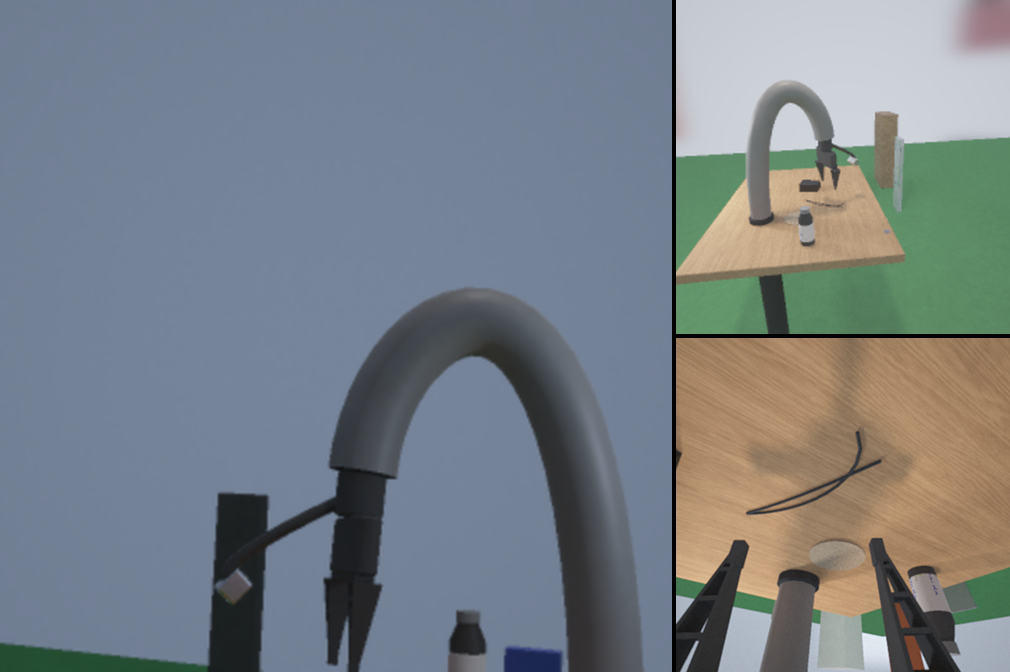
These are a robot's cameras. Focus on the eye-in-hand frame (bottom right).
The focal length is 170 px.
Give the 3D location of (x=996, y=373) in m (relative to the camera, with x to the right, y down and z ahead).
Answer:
(0.101, -0.087, 0.133)

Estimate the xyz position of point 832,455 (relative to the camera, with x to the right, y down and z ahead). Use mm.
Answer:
(-12, -47, 169)

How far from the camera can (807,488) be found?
0.638ft

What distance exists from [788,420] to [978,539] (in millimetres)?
290

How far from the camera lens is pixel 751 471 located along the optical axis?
0.177 metres

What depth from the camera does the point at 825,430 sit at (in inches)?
6.00

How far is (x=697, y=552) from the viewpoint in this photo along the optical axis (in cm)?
28.9

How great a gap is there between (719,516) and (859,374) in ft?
0.772

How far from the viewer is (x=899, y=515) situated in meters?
0.227

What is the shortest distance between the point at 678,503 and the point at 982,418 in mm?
336

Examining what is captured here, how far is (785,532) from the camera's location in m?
0.250

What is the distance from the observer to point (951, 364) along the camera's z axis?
128 millimetres

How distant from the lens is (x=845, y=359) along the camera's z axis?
122mm

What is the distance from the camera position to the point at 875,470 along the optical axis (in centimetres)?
18.1

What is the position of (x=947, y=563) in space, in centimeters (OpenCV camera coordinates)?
(17.5, 10.1, 31.1)

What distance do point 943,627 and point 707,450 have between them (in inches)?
14.44
